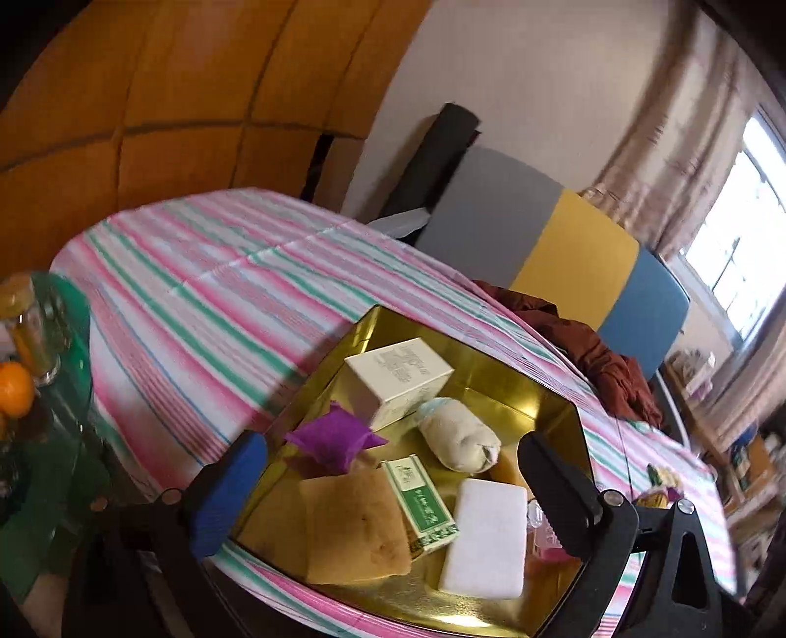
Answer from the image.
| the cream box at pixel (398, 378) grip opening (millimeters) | 67 |
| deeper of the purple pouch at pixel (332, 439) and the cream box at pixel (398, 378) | cream box |
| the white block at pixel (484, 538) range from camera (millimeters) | 176 |
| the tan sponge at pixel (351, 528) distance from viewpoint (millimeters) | 145 |
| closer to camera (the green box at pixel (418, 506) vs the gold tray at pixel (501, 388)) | green box |
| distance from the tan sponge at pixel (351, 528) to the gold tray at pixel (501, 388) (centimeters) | 25.4 |
